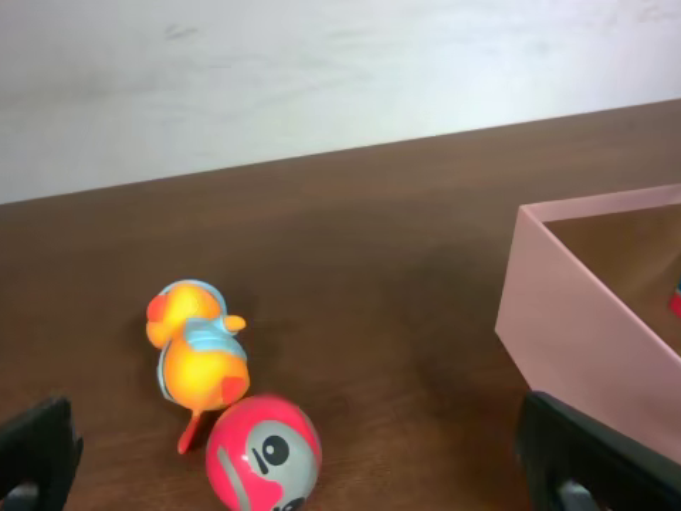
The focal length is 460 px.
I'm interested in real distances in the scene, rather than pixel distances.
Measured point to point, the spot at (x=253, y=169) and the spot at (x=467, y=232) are 293 millimetres apart.
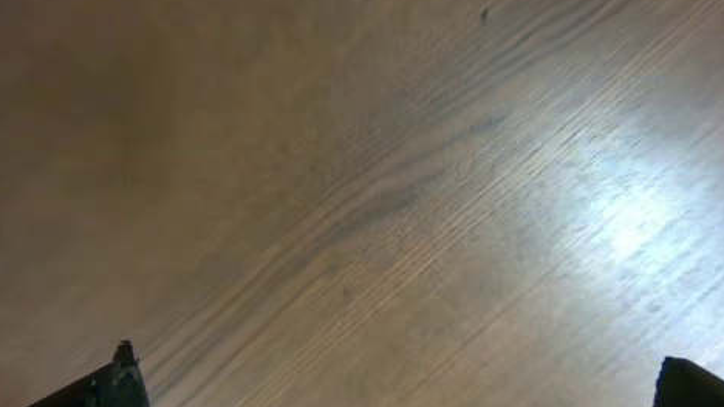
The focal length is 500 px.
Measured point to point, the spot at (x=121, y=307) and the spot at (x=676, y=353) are 275 millimetres apart.
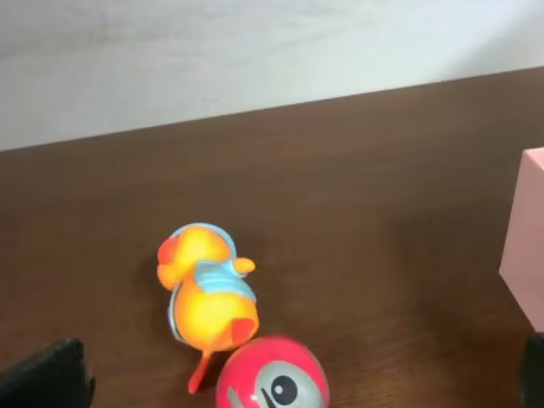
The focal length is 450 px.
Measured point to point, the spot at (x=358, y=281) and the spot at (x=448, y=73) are 420 millimetres apart.
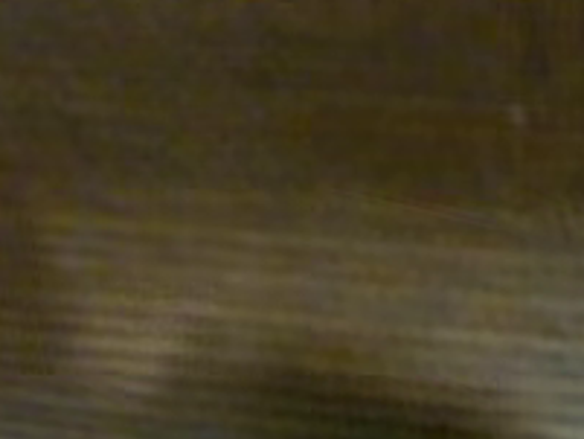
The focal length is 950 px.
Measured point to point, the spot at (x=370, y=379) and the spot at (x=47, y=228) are 35 millimetres apart.
